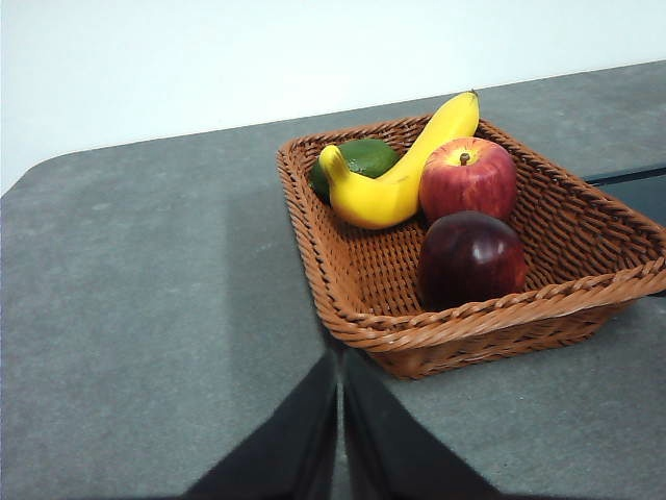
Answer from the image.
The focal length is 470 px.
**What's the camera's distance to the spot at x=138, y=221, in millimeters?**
471 mm

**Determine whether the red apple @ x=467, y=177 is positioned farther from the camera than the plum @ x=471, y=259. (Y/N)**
Y

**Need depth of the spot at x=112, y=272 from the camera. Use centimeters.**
39.7 cm

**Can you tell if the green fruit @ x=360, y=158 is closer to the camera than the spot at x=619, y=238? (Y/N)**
N

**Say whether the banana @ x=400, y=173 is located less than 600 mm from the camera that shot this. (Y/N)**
Y

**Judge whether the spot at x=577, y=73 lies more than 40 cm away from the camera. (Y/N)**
Y

